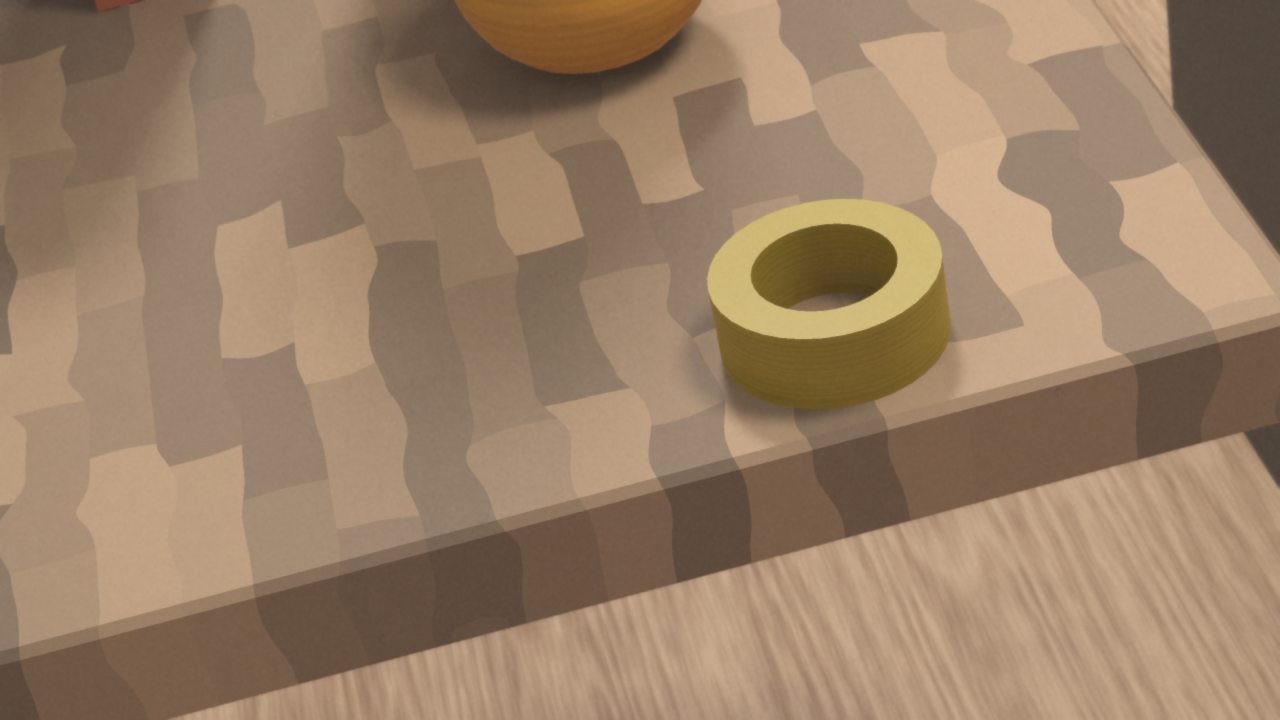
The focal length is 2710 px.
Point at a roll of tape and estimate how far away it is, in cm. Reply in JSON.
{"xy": [839, 340], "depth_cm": 56.4}
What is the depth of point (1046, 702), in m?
1.53
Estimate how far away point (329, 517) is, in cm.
57.6
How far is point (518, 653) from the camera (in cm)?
163.3
